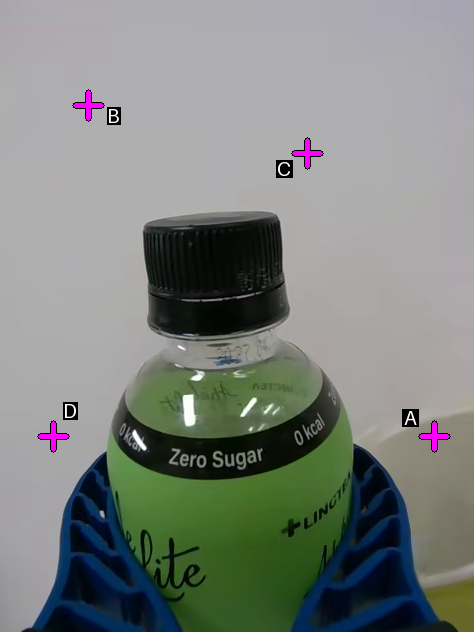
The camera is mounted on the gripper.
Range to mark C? 38.1 cm, roughly.
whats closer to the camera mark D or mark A Mark A, by the look of it.
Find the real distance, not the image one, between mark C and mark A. Roughly 29.8 cm in a straight line.
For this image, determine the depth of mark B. Somewhere near 39.4 cm.
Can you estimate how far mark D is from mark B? 35.9 cm or so.
